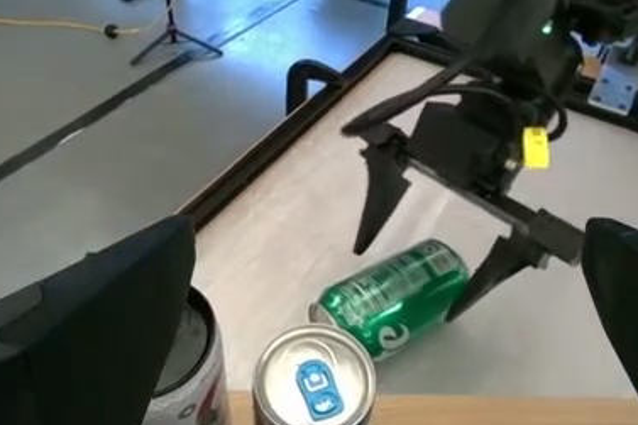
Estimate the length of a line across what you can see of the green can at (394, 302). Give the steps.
Actual span ≈ 6.0 cm
Opposite edges: (375, 264), (412, 339)
Apparent span = √((412 − 375)² + (339 − 264)²) = 84 px
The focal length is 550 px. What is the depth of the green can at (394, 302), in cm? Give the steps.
Distance from the camera = focal length × actual span / apparent span = 550 × 6.0 / 84 = 39.3 cm
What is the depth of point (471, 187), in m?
0.36
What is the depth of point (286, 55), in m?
2.48
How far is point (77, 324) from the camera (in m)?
0.07
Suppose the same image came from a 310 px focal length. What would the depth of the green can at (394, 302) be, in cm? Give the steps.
Distance from the camera = focal length × actual span / apparent span = 310 × 6.0 / 84 = 22.1 cm
